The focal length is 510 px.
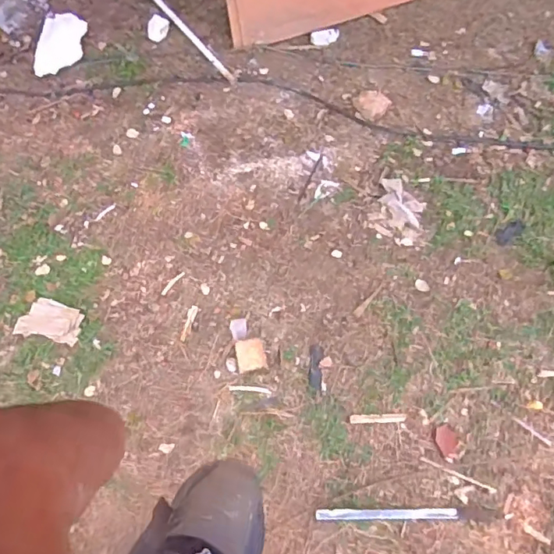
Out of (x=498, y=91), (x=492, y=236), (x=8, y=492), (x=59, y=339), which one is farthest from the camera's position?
(x=498, y=91)

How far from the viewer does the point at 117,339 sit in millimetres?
1389

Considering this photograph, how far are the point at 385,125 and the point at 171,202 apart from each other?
72.6 centimetres

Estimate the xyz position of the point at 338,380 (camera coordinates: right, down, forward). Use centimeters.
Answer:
(16.1, 27.1, 134.2)

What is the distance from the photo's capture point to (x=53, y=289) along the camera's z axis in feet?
4.676

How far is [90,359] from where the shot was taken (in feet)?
4.485

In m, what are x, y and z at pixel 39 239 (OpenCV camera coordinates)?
(-0.689, -0.110, 1.484)

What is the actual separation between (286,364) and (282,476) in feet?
0.908

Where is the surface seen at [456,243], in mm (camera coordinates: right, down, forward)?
(525, -97, 1499)

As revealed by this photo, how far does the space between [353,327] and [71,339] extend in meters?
0.763

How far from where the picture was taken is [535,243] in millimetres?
1485

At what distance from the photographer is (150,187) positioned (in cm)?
152.7

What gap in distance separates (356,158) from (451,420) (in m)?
0.819

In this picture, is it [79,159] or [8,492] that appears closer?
[8,492]

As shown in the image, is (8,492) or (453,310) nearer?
(8,492)

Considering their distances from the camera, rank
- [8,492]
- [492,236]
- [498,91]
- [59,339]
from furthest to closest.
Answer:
[498,91] > [492,236] > [59,339] > [8,492]

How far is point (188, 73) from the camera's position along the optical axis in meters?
1.660

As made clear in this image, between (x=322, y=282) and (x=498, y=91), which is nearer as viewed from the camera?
(x=322, y=282)

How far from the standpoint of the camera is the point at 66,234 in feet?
4.888

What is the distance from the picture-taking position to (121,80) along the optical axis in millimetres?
1660

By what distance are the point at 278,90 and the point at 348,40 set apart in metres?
0.320

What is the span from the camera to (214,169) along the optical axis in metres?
1.545

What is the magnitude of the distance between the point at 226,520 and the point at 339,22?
1.641 metres
